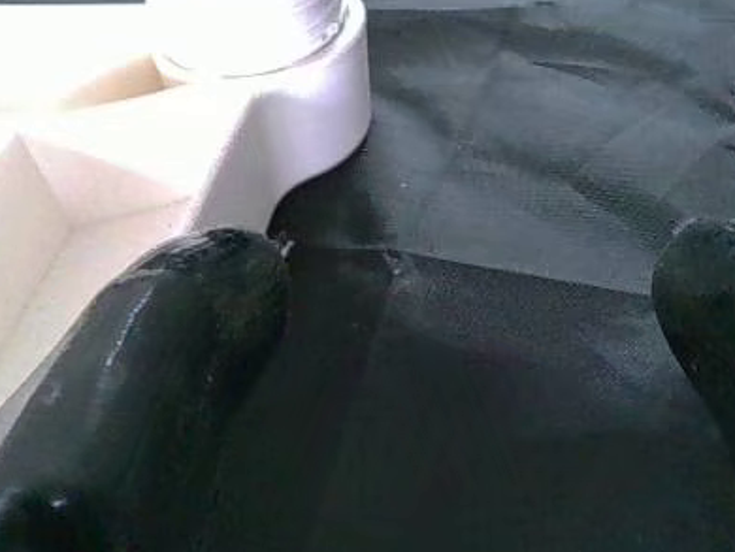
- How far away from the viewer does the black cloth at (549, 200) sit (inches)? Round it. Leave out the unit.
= 7
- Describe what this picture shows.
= Two dark gripper fingers reach over a creased black fabric-like surface, with a white object with recessed compartments and a rounded end at the upper left.
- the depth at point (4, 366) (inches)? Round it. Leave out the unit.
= 7
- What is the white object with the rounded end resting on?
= It is resting on a dark, creased fabric-like surface.
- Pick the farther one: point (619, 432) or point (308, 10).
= point (308, 10)
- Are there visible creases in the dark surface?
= Yes, the dark surface has visible creases.
